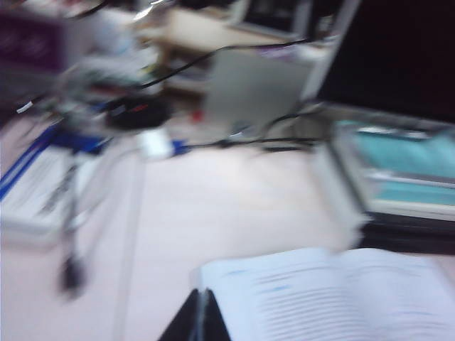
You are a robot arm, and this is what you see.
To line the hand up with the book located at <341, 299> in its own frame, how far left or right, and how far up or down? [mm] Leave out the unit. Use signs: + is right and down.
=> [137, 243]
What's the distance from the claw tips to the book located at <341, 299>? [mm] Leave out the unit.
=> 344
